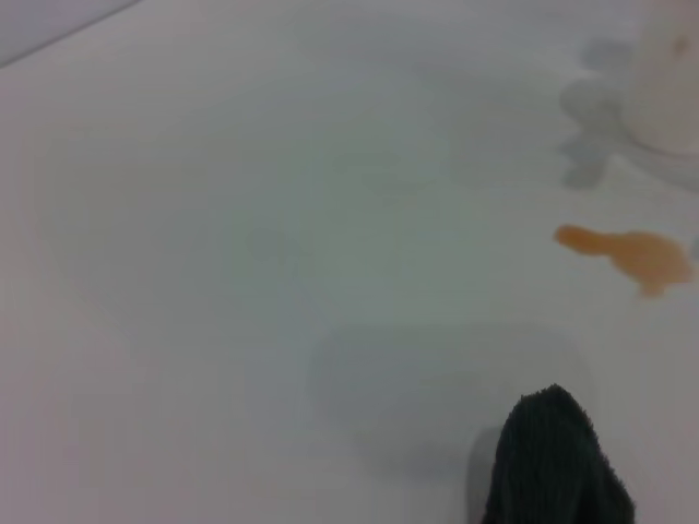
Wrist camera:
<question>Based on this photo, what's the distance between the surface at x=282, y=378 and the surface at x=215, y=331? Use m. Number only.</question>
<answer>0.034</answer>
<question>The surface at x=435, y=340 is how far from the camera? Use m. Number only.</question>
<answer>0.257</answer>
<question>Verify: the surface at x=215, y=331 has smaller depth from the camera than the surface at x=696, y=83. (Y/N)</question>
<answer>Y</answer>
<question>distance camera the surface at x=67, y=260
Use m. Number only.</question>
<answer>0.276</answer>
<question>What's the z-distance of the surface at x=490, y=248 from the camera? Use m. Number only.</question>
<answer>0.297</answer>
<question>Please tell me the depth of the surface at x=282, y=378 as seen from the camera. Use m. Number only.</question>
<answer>0.240</answer>
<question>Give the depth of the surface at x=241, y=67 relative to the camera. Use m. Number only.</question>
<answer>0.401</answer>
